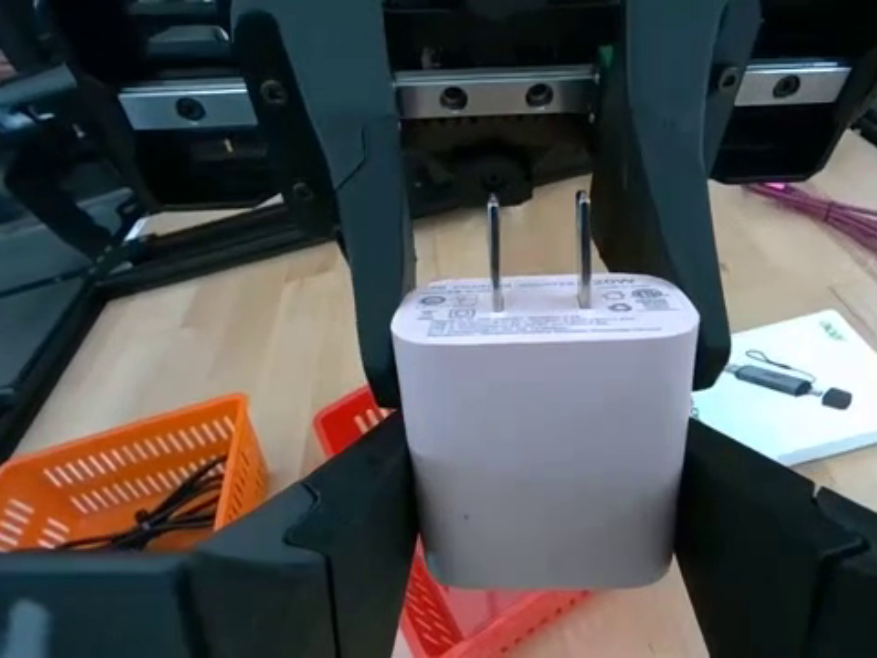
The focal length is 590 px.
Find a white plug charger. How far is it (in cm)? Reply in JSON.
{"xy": [545, 359], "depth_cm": 7.7}
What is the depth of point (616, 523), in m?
0.086
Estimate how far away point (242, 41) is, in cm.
11.5
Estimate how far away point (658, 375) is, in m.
0.077
